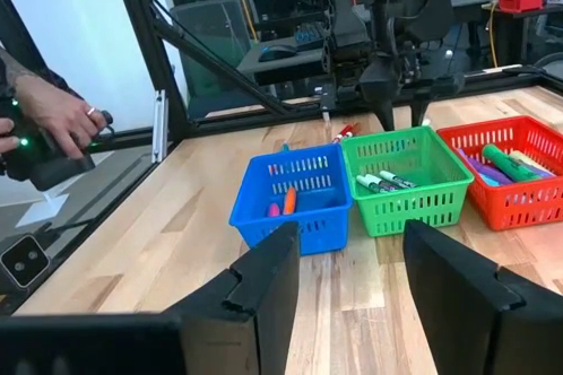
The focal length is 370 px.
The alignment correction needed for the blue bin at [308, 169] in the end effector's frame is 2.2 cm left and 10.3 cm down.
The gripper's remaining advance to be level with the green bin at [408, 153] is 33.4 cm.
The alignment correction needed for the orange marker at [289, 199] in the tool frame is 4.2 cm left and 12.6 cm down.
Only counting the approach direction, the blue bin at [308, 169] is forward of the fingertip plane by 33.6 cm.
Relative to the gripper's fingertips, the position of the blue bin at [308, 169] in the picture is higher.
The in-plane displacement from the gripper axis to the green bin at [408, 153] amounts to 10.1 cm right and 8.0 cm down.
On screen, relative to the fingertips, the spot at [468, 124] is higher.
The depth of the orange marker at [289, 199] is 43.3 cm.
